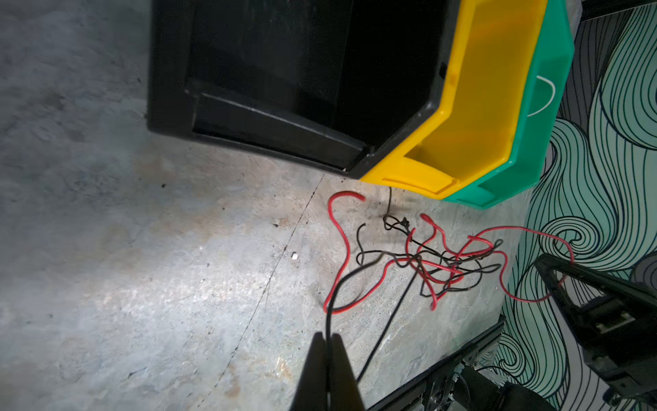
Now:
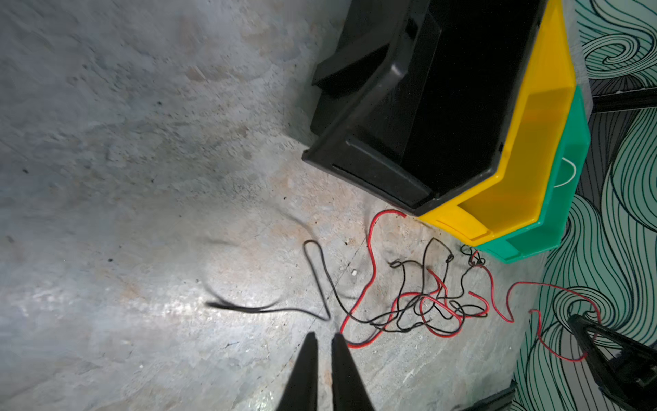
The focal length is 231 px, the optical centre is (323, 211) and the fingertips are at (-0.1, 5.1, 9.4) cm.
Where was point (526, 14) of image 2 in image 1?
out of view
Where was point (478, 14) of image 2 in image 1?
out of view
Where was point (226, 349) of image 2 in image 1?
[129, 379]
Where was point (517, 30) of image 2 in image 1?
out of view
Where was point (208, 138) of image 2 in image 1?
out of view
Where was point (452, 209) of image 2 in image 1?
[400, 163]
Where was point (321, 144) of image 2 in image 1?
[153, 99]
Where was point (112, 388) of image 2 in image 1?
out of view
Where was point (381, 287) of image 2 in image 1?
[335, 264]
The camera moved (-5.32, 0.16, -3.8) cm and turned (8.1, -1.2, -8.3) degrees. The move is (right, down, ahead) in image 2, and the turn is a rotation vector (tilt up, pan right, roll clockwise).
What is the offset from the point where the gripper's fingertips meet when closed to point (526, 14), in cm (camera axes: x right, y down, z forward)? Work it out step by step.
Same point in image 1: out of view, so can't triangulate
Estimated depth ≈ 16.6 cm
Right of the camera ≈ 14.6 cm
Down from the camera ≈ -13.3 cm
Offset = (right, down, depth) − fingertips = (14.6, -13.3, 16.6) − (-0.1, 5.1, 9.4) = (14.7, -18.4, 7.2) cm
Would the fingertips close on that exact spot? no
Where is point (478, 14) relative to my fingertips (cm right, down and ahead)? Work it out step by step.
Same point in image 1: out of view, so can't triangulate
Estimated depth ≈ 19.3 cm
Right of the camera ≈ 13.0 cm
Down from the camera ≈ -15.4 cm
Offset = (right, down, depth) − fingertips = (13.0, -15.4, 19.3) − (-0.1, 5.1, 9.4) = (13.1, -20.5, 9.9) cm
Would the fingertips close on that exact spot? no
